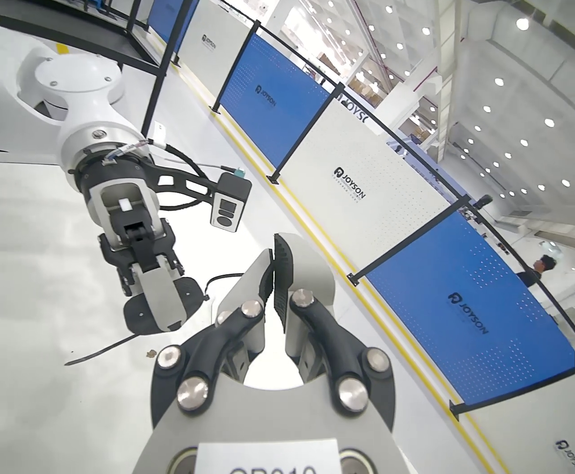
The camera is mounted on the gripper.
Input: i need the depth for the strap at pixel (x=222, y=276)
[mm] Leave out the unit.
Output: 477
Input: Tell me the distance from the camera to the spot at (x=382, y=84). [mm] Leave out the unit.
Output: 6029
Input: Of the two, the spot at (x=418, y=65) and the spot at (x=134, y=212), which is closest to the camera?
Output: spot at (x=134, y=212)
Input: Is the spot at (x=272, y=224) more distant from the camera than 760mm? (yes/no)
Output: yes
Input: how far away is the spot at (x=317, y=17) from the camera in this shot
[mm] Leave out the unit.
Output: 4950
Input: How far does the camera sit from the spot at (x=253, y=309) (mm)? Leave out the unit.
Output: 84
